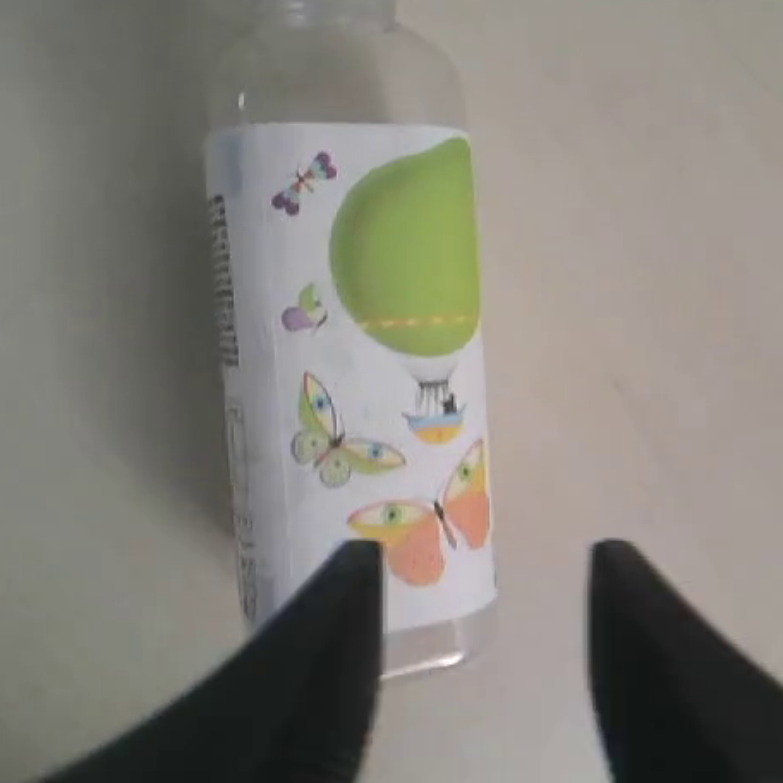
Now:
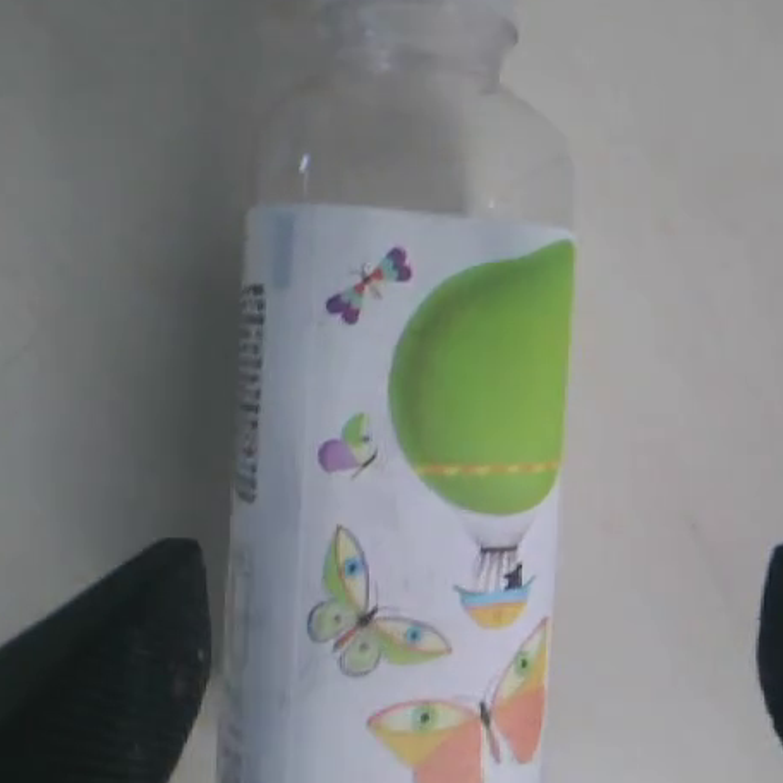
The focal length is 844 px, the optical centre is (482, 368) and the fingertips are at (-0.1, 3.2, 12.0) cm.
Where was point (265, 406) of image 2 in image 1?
[236, 289]
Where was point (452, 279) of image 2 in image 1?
[370, 174]
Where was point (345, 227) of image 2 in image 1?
[280, 140]
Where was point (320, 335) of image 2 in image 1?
[270, 226]
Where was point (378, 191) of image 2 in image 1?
[305, 112]
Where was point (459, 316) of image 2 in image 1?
[379, 202]
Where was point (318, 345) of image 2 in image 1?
[270, 234]
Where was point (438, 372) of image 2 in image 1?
[367, 248]
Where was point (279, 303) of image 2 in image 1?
[235, 205]
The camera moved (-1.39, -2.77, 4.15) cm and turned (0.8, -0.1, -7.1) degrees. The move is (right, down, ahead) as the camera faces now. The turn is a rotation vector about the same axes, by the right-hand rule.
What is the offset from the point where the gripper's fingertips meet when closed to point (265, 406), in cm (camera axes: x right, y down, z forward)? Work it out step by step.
Match in image 1: (236, 289)
Lens distortion: small
With the camera's turn undone = (236, 289) rotated by (-0.8, 0.1, 7.1) degrees = (249, 271)
Parallax in y = 271 − 406 = -135 px
Pixels from centre = 271 − 368 = -97 px
Depth = (focal length × move down − pixels from centre × move ahead) / parallax = (844 × (-2.77) − (-97) × 4.15) / (-135) = (-2337.88 − (-402.55)) / (-135) = -1935.33 / (-135) = 14.3 cm
Right of the camera = (x − centre x) × depth / focal length = (265 − 482) × 14.3 / 844 = -3.7 cm
Down from the camera = (y − centre y) × depth / focal length = (406 − 368) × 14.3 / 844 = 0.6 cm
Offset = (right, down, depth) − fingertips = (-3.7, 0.6, 14.3) − (-0.1, 3.2, 12.0) = (-3.6, -2.6, 2.3) cm
Would the fingertips close on that exact spot? no
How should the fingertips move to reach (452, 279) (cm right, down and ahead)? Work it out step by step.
Match in image 1: (370, 174)
Lens distortion: small
With the camera's turn undone = (370, 174) rotated by (-0.8, 0.1, 7.1) degrees = (396, 174)
Parallax in y = 174 − 279 = -105 px
Pixels from centre = 174 − 368 = -194 px
Depth = (focal length × move down − pixels from centre × move ahead) / parallax = (844 × (-2.77) − (-194) × 4.15) / (-105) = (-2337.88 − (-805.1)) / (-105) = -1532.78 / (-105) = 14.6 cm
Right of the camera = (x − centre x) × depth / focal length = (452 − 482) × 14.6 / 844 = -0.5 cm
Down from the camera = (y − centre y) × depth / focal length = (279 − 368) × 14.6 / 844 = -1.5 cm
Offset = (right, down, depth) − fingertips = (-0.5, -1.5, 14.6) − (-0.1, 3.2, 12.0) = (-0.4, -4.7, 2.6) cm
Would the fingertips close on that exact spot? no
